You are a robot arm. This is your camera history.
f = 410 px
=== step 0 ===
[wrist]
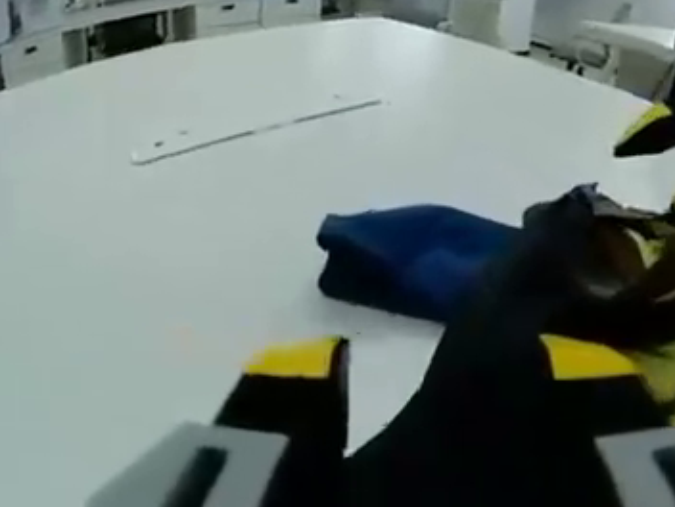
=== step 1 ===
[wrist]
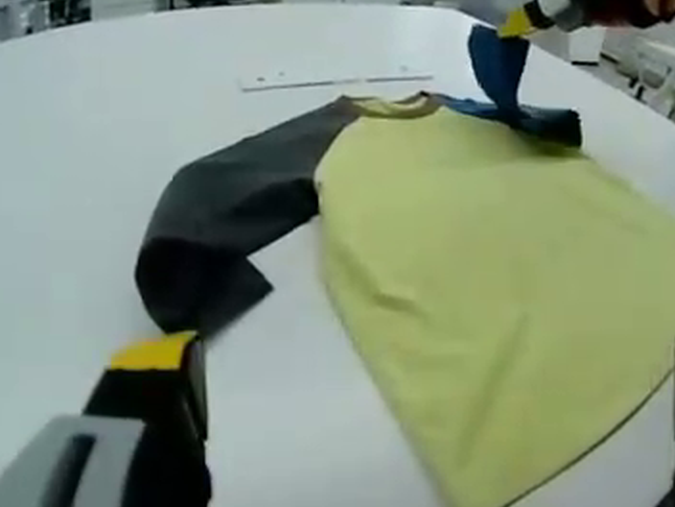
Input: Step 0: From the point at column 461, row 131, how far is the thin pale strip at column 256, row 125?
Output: Taking depth into account, the point at column 461, row 131 and the thin pale strip at column 256, row 125 are 0.222 m apart.
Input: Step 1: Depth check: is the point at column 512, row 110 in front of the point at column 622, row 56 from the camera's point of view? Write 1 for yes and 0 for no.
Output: 1
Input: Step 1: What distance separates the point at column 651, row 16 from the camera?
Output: The depth at the point at column 651, row 16 is 0.236 m.
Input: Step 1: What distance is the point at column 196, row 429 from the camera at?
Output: The point at column 196, row 429 is at a depth of 0.087 m.
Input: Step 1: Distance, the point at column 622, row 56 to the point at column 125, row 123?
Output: From the point at column 622, row 56 to the point at column 125, row 123 it is 5.372 m.
